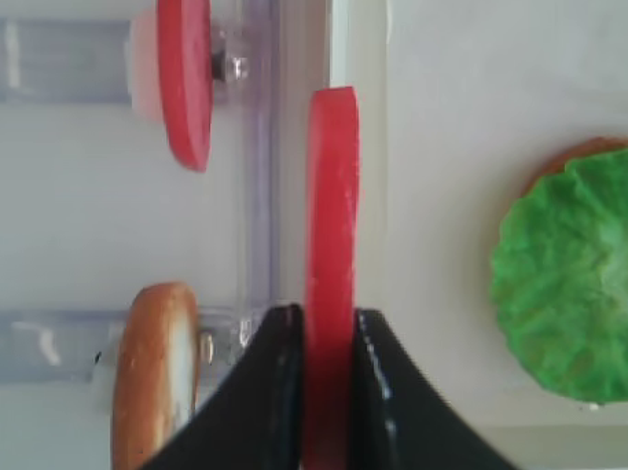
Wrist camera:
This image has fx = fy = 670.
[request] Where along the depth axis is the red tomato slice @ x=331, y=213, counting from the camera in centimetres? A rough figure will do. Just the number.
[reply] 10
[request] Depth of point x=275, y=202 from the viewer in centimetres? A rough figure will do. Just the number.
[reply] 29
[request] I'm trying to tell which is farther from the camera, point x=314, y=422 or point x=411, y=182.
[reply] point x=411, y=182
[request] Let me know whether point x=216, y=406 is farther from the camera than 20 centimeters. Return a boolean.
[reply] false
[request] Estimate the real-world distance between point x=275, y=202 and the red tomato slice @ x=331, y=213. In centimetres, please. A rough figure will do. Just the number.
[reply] 19
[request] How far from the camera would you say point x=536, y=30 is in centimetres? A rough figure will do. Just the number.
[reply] 28
